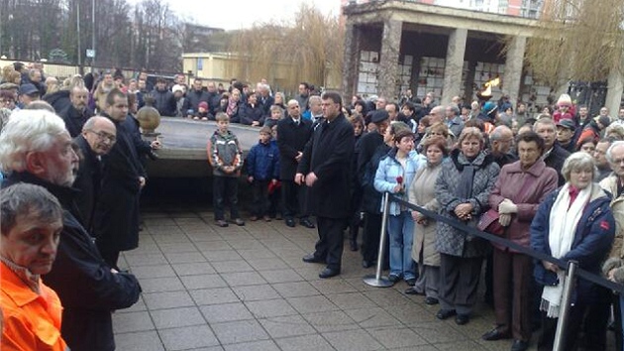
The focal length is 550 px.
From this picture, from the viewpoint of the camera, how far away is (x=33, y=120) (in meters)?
2.64

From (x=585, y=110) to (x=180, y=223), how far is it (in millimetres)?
11768

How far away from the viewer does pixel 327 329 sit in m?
5.00

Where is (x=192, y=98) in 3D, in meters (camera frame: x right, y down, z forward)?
(-3.12, -2.00, 14.33)

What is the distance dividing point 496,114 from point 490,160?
757cm

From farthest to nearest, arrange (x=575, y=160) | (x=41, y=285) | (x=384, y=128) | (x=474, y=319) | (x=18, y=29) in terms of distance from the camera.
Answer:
(x=18, y=29) → (x=384, y=128) → (x=474, y=319) → (x=575, y=160) → (x=41, y=285)

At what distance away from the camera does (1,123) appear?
581 centimetres

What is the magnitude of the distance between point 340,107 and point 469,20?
17081 millimetres

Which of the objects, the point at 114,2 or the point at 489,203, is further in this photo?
the point at 114,2

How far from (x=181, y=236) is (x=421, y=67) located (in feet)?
60.7

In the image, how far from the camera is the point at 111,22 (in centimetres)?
5316

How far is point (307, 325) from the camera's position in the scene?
505 cm

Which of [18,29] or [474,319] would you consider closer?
[474,319]

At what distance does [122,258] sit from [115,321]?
1793mm

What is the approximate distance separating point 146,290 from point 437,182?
3174 millimetres

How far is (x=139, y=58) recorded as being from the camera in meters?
55.0

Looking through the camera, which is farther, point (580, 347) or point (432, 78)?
point (432, 78)

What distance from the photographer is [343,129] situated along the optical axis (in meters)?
6.38

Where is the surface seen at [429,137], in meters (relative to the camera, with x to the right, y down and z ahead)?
(1.29, -0.42, 6.02)

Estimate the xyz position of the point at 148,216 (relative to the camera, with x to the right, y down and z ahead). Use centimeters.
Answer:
(-256, 64, 856)

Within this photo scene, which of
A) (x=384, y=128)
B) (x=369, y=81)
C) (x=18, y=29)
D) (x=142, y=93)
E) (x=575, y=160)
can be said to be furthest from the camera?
(x=18, y=29)

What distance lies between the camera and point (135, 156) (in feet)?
17.9

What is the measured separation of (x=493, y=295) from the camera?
221 inches
